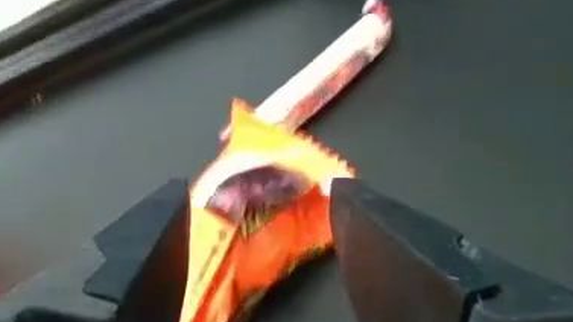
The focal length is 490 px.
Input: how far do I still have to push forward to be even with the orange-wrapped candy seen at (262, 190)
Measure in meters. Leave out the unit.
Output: 0.025
